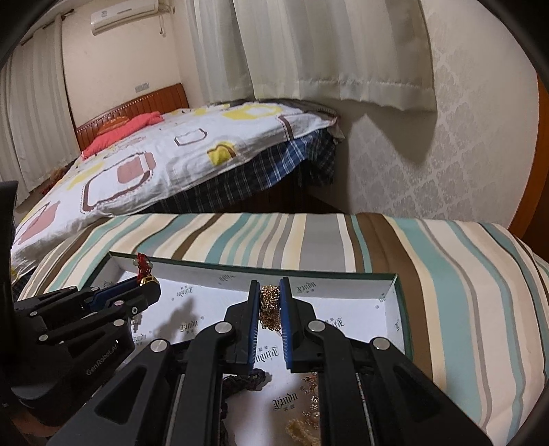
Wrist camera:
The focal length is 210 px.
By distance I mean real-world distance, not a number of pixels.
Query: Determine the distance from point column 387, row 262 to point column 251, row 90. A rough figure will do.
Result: 45 inches
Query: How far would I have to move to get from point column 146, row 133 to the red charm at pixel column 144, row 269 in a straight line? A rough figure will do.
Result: 51 inches
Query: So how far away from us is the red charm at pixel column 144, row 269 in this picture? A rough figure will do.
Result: 6 inches
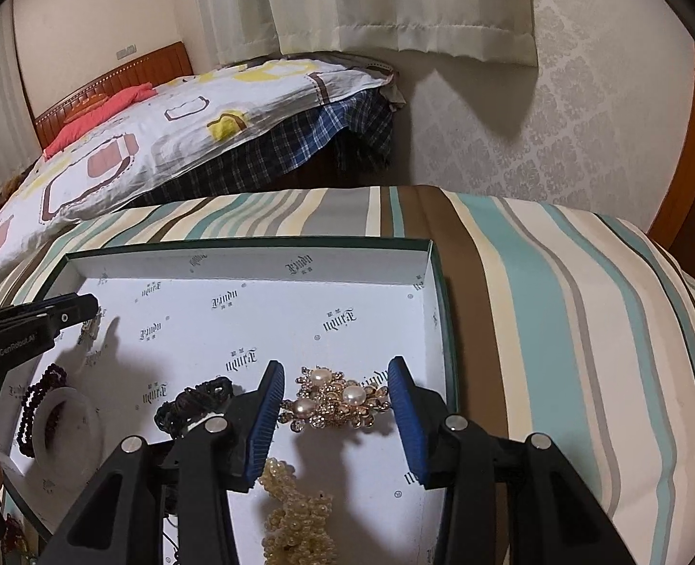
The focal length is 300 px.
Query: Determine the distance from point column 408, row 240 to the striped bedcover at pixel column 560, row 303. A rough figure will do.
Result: 4 inches
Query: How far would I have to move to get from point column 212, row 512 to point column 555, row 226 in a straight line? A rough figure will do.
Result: 13 inches
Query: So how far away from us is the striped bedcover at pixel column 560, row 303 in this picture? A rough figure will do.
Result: 6 inches
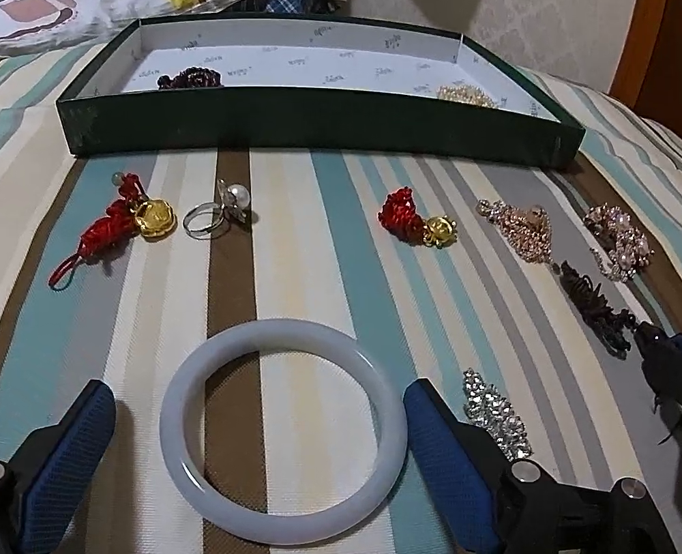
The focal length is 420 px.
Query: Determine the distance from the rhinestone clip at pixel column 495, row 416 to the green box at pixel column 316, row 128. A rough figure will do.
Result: 7 inches
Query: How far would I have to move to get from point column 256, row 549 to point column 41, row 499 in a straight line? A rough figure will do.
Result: 2 inches
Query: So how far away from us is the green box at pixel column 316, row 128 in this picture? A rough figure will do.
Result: 8 inches
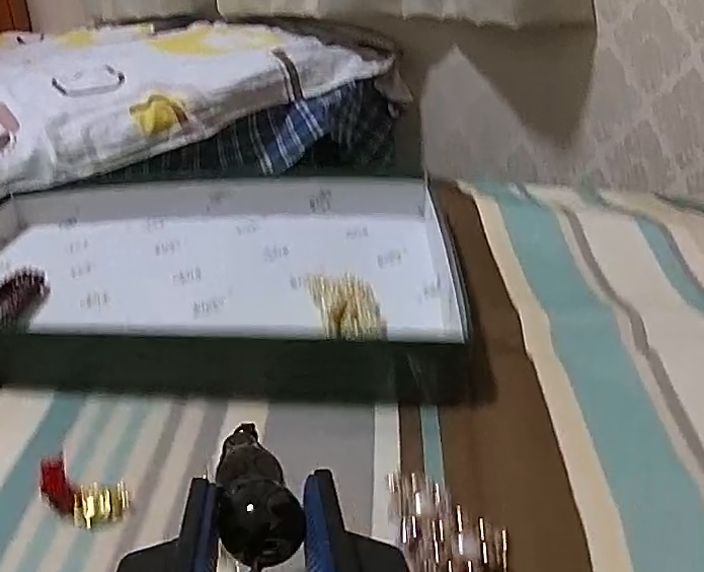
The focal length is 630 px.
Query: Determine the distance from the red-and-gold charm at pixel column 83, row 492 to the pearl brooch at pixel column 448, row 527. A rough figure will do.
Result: 5 inches
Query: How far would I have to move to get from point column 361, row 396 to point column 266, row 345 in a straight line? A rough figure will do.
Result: 2 inches
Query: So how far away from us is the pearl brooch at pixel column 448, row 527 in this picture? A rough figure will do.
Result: 7 inches
